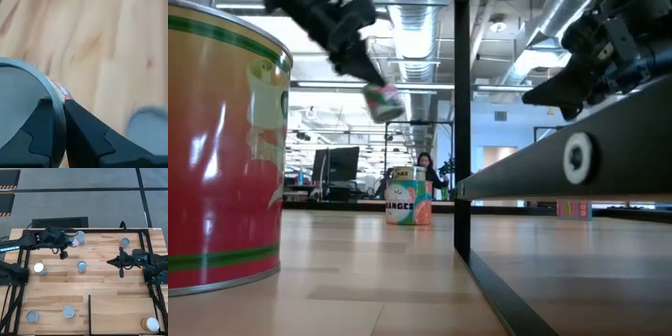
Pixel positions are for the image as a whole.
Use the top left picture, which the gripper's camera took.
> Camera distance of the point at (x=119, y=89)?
It's about 0.369 metres away.
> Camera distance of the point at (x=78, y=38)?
It's about 0.414 metres away.
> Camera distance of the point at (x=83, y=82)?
It's about 0.375 metres away.
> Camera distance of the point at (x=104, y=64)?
It's about 0.389 metres away.
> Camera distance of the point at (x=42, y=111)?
It's about 0.091 metres away.
